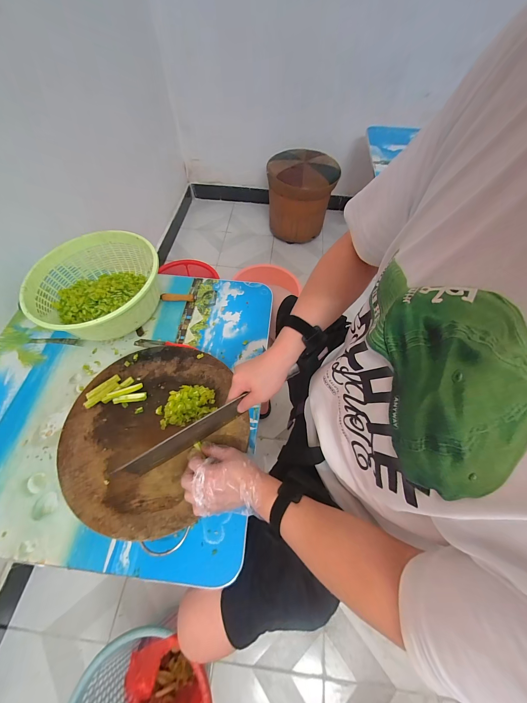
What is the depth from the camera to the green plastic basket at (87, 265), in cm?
60.1
